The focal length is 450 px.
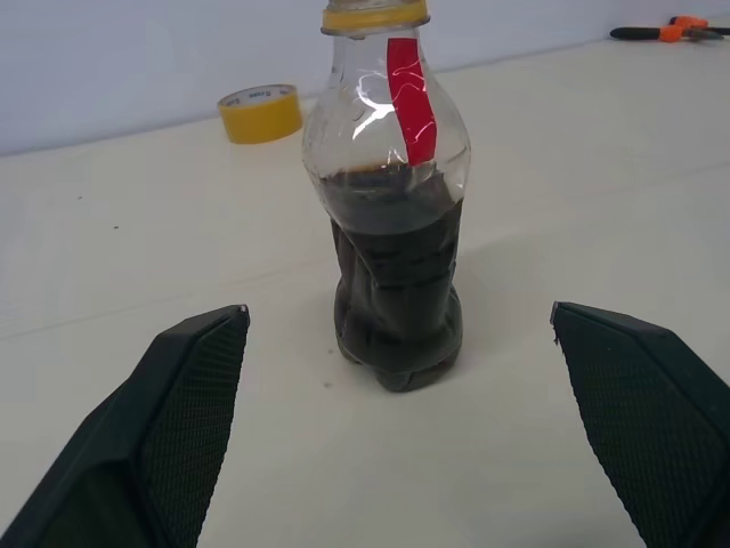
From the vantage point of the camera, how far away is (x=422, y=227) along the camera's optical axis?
14.8 cm

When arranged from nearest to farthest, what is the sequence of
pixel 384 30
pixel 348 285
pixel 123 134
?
pixel 384 30
pixel 348 285
pixel 123 134

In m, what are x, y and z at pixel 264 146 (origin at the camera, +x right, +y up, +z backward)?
(-0.098, 0.128, -0.447)

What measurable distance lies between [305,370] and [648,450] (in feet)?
0.484

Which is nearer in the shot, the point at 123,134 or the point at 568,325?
the point at 568,325

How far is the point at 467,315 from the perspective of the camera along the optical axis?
0.217 meters

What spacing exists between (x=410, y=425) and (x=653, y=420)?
0.111m

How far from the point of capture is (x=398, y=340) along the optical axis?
0.179 meters

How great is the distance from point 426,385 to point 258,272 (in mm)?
128

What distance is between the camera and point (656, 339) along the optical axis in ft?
0.240

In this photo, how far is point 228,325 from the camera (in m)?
0.090

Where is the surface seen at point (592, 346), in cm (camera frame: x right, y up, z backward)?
(4.5, -1.4, -8.6)

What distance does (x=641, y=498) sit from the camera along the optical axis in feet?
0.235

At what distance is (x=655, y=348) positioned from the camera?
0.235 ft

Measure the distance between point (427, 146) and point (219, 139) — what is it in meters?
0.399

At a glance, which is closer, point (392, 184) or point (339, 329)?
point (392, 184)

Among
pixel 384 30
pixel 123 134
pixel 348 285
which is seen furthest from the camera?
pixel 123 134

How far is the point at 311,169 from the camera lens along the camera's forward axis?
0.486ft

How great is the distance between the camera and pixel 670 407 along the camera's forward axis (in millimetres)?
66

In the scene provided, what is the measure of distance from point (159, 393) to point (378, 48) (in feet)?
0.364

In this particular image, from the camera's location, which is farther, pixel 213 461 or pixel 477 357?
pixel 477 357

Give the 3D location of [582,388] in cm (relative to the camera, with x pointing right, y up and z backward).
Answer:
(4.4, -2.3, -9.0)
